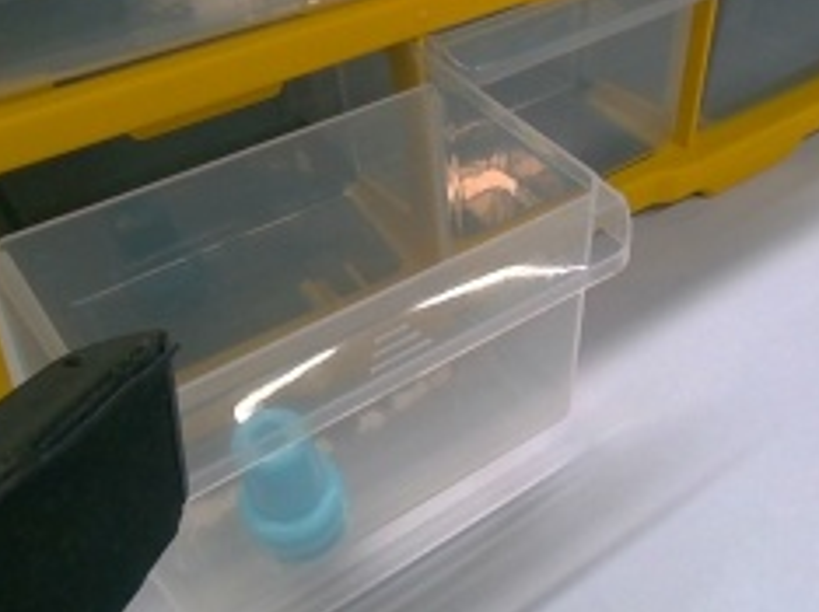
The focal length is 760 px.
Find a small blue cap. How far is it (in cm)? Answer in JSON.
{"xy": [292, 501], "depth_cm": 17.8}
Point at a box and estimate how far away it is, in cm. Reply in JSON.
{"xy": [575, 57], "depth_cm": 25.3}
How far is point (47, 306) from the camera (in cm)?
17.9
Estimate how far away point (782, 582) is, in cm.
20.4
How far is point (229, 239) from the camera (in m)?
0.204
